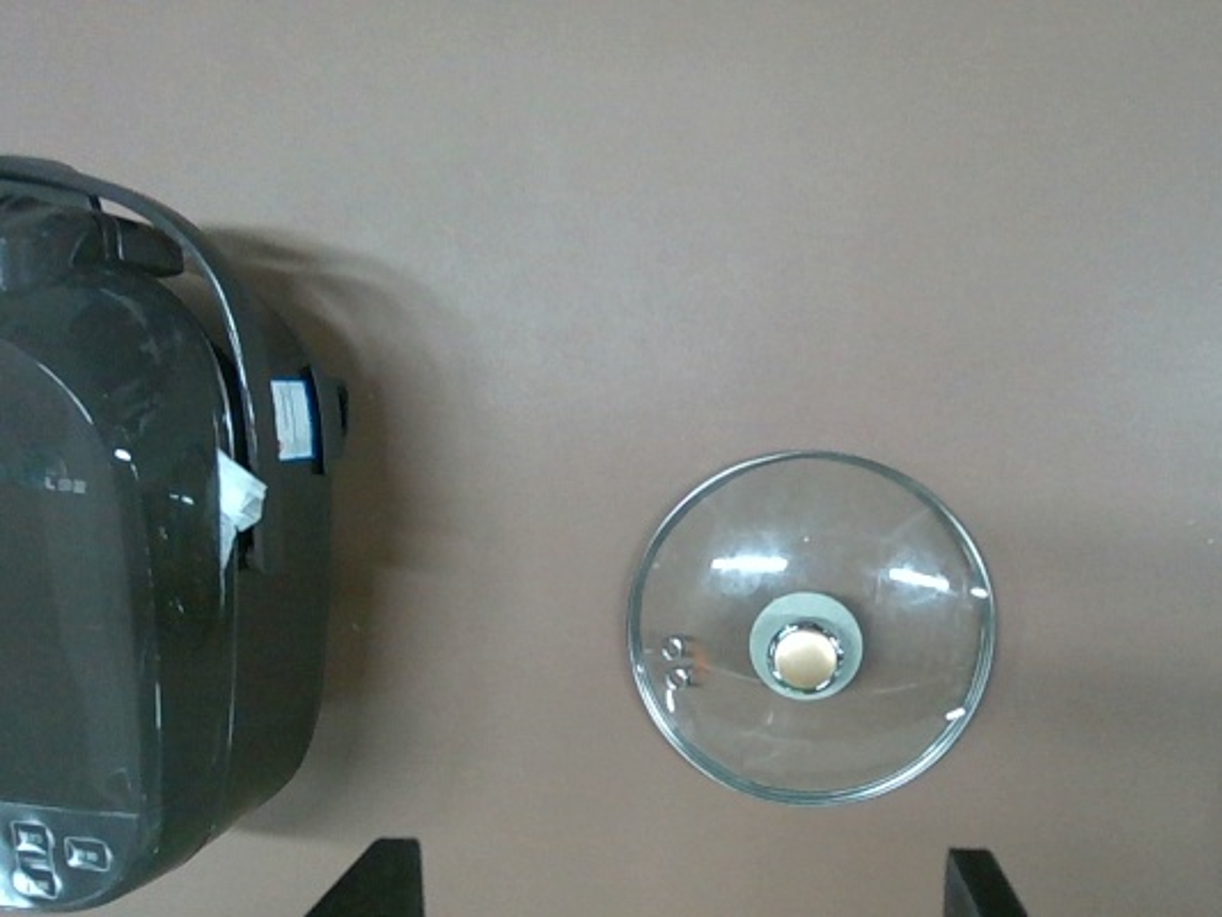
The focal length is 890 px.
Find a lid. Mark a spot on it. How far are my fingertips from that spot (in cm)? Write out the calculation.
Where the fingertips would meet: at (685, 896), depth ≈ 16.4 cm
Lid: at (812, 617), depth ≈ 55.2 cm
Ahead = object depth - fingertip depth = 55.2 - 16.4 = 38.8 cm
Right of the fingertips ≈ 5.5 cm
Down from the fingertips ≈ -2.6 cm
Total distance = sqrt(ahead^2 + right^2 + down^2) = sqrt(38.8^2 + 5.5^2 + (-2.6)^2) = 39.3 cm
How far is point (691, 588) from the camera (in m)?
0.59
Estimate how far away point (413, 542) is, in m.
0.60
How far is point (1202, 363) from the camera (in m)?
0.55
